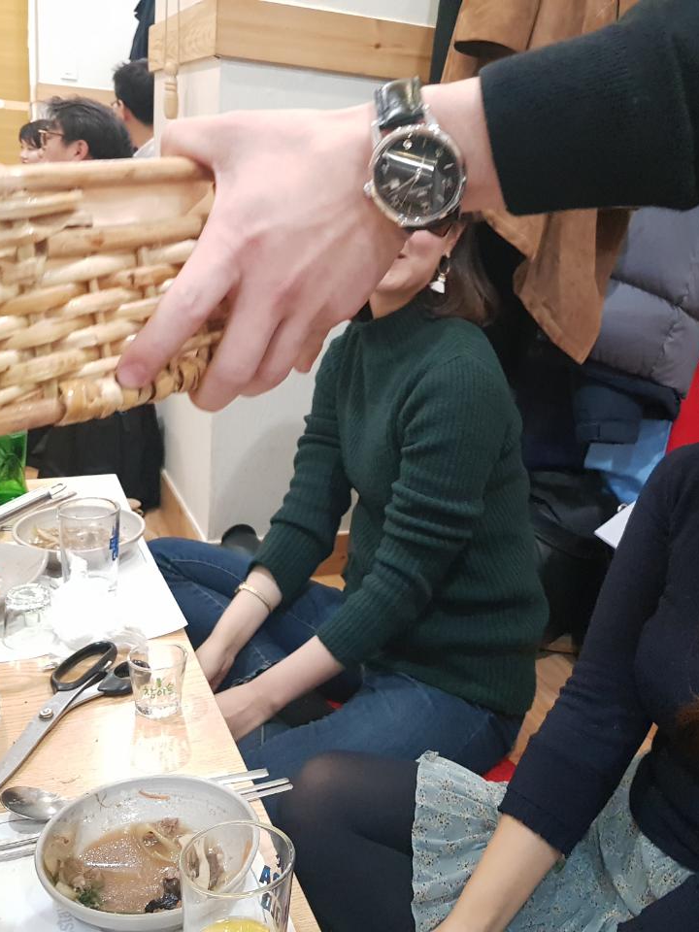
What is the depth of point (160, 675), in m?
0.84
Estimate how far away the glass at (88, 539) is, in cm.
110.4
